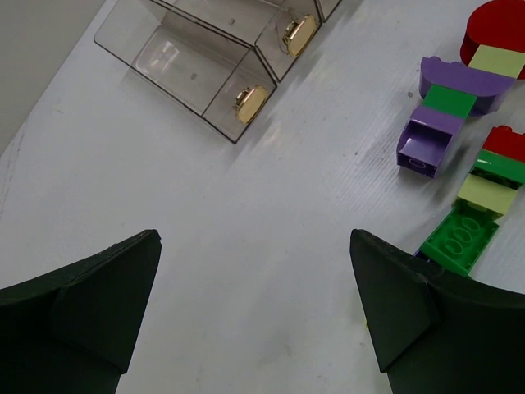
The green studded brick at (458, 240) lies to the gripper's right.
The side offset from the fingertips to the red brick at (496, 25) works out to 17 centimetres to the right.
The fingertips would draw even with the red brick at (496, 25) after a forward move of 16 centimetres.
Moving straight along its axis, the tool tip reaches the level of the green studded brick at (458, 240) after 4 centimetres.
